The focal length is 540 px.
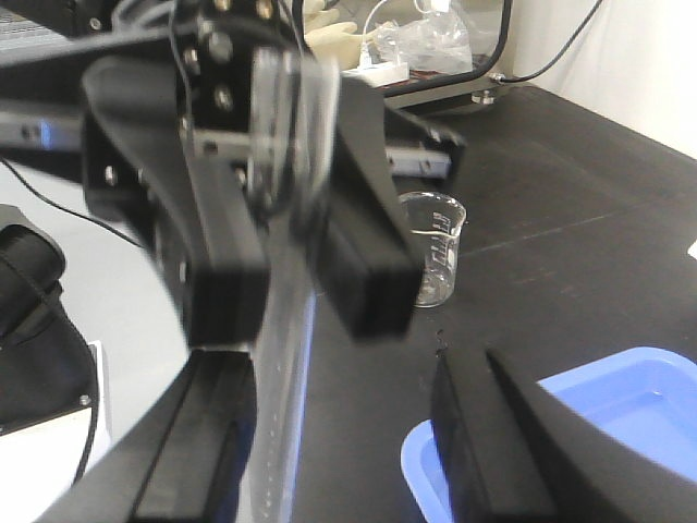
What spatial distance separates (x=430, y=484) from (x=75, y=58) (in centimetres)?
34.4

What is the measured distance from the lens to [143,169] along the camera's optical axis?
109 mm

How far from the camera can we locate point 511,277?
604 mm

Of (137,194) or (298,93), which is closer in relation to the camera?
(298,93)

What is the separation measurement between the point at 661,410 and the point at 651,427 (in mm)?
20

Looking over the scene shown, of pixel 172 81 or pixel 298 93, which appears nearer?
pixel 298 93

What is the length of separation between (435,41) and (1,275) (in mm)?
771

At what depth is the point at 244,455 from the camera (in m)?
0.096

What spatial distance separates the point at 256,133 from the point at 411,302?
0.060 metres

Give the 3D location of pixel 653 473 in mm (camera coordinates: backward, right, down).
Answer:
(-69, 39, 29)

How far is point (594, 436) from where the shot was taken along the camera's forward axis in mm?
78

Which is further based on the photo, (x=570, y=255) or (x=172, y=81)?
(x=570, y=255)

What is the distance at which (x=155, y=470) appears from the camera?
0.251 feet

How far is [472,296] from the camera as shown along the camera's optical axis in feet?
1.893

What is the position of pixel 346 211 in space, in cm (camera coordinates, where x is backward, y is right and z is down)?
(-11.4, -0.1, -0.7)

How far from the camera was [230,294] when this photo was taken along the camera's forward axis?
0.091 metres

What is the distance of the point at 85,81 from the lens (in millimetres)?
129

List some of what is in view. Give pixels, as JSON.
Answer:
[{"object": "small glass beaker", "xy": [433, 244]}]
